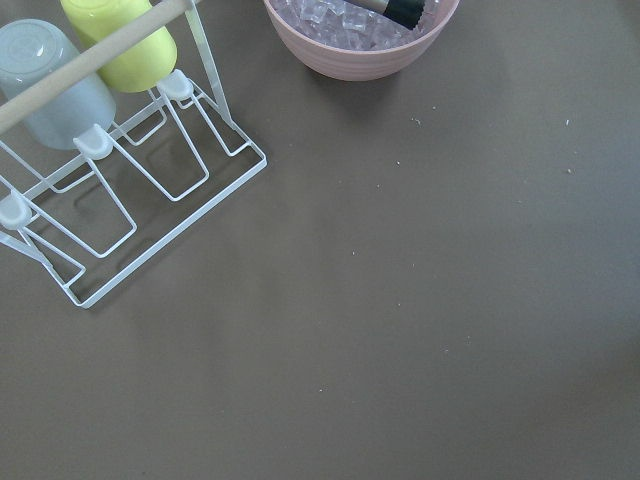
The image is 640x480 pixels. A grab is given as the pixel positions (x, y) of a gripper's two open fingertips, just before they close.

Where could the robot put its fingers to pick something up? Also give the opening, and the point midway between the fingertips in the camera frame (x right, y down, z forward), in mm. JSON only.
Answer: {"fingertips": [[160, 123], [208, 93]], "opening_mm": 43, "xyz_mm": [-104, -103, 356]}

